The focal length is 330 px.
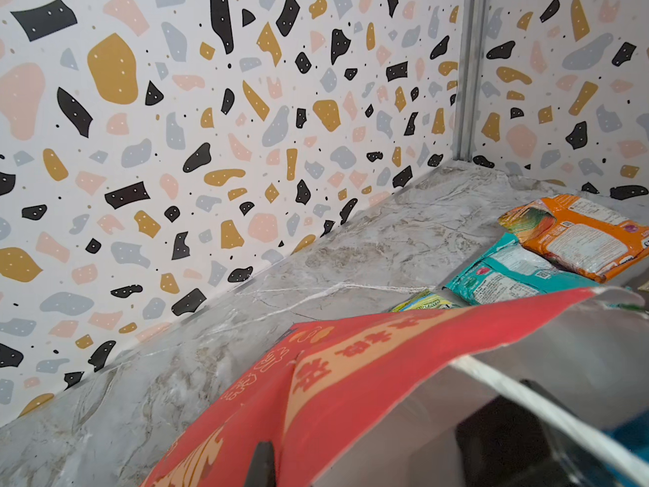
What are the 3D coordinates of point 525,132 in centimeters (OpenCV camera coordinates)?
(36.9, -19.1, 69.8)

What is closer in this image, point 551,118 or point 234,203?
point 234,203

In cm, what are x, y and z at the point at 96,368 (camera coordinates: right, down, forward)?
(-35.3, 18.0, 46.0)

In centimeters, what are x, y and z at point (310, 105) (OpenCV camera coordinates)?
(-2.7, -19.9, 54.0)

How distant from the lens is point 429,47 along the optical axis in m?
0.65

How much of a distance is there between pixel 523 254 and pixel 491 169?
278mm

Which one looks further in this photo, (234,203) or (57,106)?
(234,203)

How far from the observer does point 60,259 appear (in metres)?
0.39

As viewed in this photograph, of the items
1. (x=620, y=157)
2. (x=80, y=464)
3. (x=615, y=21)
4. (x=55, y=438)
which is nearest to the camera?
(x=80, y=464)

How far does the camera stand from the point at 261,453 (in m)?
0.08

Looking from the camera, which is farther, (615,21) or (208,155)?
(615,21)

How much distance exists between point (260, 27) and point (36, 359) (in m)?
0.52

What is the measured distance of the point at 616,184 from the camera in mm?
629

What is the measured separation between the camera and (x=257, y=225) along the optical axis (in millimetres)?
556

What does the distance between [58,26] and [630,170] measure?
0.81m

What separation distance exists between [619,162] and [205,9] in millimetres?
663

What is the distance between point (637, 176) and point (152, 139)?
735 mm

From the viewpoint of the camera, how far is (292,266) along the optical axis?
0.56 metres

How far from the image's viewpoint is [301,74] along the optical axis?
0.51 meters

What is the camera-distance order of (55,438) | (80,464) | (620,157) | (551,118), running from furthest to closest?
1. (551,118)
2. (620,157)
3. (55,438)
4. (80,464)

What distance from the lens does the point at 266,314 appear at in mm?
485

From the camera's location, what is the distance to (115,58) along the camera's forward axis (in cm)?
36.2

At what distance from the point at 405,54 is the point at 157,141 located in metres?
0.45
